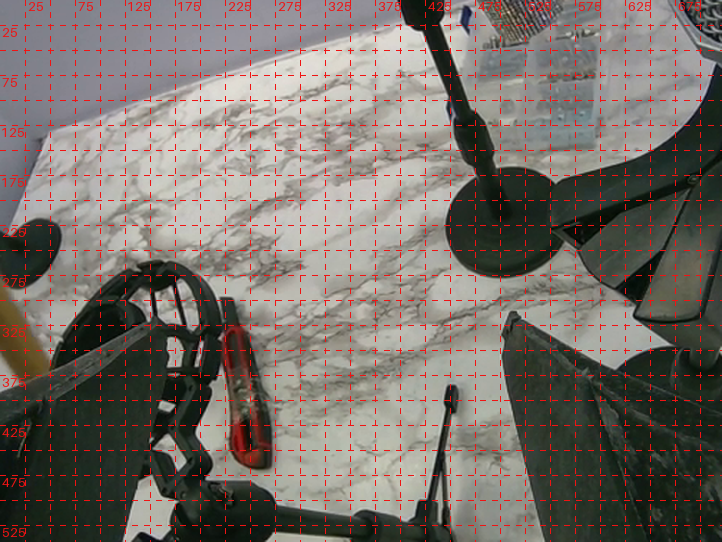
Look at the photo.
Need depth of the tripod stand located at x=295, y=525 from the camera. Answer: 0.230 m
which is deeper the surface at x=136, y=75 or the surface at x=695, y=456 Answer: the surface at x=136, y=75
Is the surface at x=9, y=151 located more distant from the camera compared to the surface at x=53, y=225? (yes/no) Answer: yes
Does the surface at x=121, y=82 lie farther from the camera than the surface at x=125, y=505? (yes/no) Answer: yes
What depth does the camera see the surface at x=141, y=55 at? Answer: 0.793 m
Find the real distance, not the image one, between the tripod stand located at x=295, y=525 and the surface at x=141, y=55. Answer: 0.756 m
